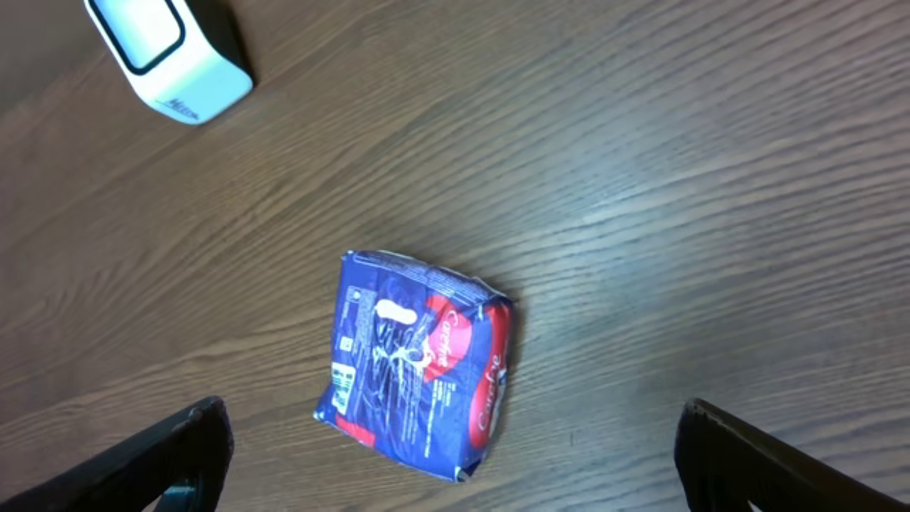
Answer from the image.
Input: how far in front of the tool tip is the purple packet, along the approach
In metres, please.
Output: 0.156 m
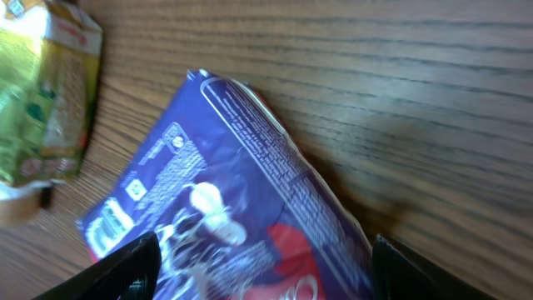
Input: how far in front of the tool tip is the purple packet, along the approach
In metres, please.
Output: 0.019 m
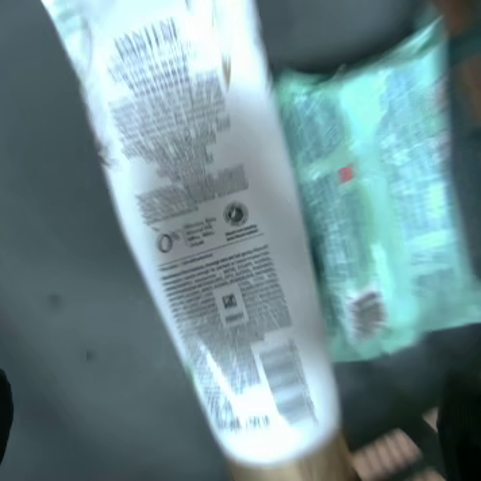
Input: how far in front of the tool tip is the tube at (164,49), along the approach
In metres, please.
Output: 0.082 m
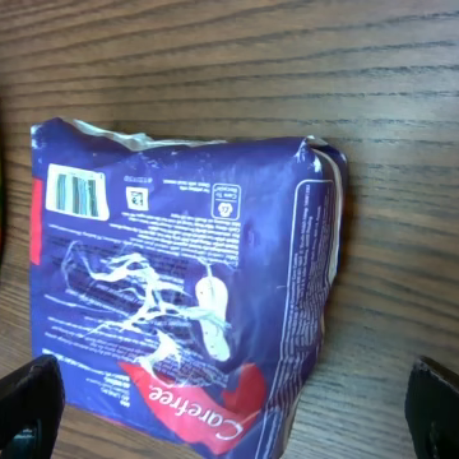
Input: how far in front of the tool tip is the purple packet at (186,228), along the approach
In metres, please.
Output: 0.058 m
